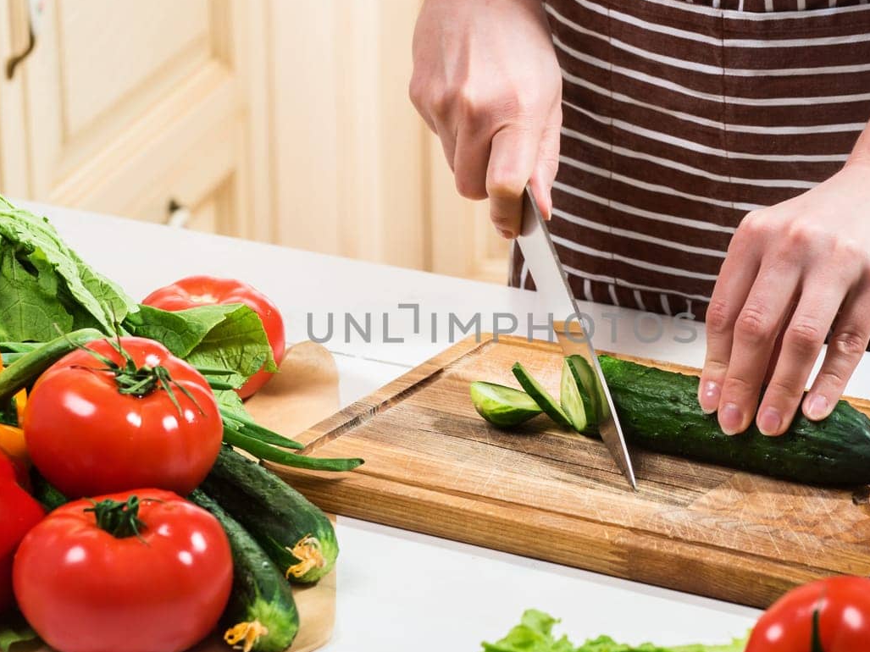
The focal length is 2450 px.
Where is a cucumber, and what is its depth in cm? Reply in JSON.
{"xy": [751, 450], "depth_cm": 118.0}
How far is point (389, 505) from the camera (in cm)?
116.2
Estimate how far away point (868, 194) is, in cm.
114.3
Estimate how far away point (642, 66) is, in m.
1.393
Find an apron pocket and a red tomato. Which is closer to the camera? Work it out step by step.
Apron pocket: at (754, 145), depth ≈ 137.2 cm
Red tomato: at (123, 577), depth ≈ 100.1 cm
Compare the depths: 100.1 < 137.2
Closer to the camera: red tomato
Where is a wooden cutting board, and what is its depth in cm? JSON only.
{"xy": [675, 494], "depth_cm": 116.5}
